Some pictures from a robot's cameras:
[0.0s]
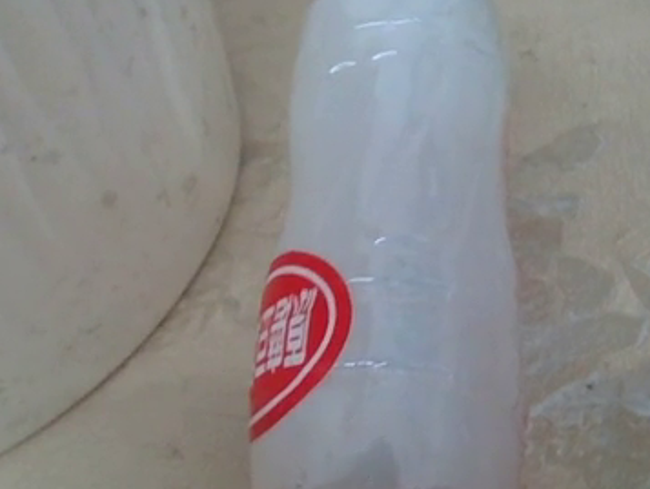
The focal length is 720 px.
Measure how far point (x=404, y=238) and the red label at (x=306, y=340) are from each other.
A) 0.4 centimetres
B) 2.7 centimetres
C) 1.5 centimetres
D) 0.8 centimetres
B
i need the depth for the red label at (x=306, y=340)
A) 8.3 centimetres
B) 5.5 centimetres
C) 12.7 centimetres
C
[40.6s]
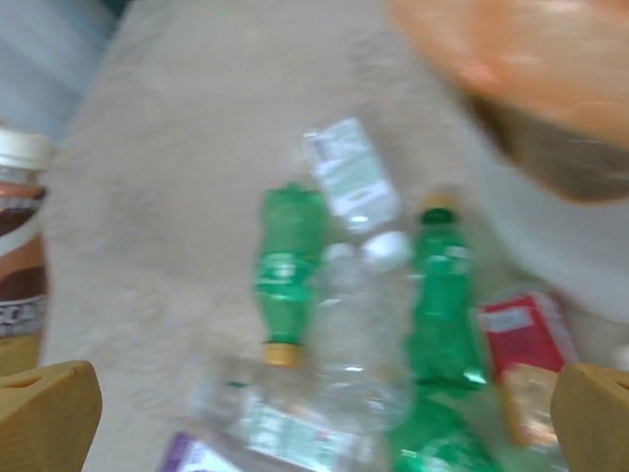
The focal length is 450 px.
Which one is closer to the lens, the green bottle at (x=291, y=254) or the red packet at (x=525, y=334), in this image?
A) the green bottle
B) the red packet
B
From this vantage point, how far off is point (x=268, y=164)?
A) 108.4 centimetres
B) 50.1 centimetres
B
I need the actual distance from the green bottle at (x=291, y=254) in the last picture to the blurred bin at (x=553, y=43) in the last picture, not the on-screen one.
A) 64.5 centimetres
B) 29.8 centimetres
B
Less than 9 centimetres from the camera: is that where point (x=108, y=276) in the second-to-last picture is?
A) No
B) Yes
A
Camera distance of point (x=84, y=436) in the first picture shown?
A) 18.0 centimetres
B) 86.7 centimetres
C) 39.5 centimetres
A
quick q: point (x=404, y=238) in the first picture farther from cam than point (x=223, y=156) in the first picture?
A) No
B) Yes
A
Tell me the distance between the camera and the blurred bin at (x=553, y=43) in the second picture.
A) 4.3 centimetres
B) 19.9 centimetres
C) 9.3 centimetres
C
